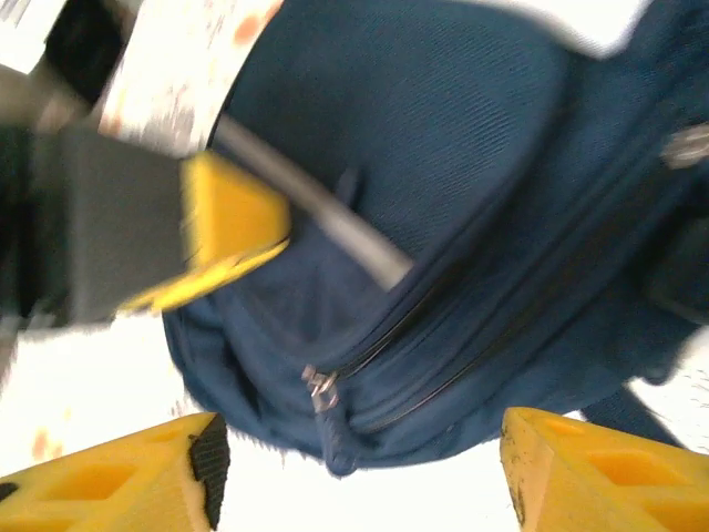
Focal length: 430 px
(1) If the thin dark strap located at (622, 412) were slid straight up to the top edge of the photo, would it still be in the right half?
Solution: yes
(2) Relative to the thin dark strap located at (622, 412), does the gripper go away from or toward it when sliding slightly left in the camera's view?
Solution: away from
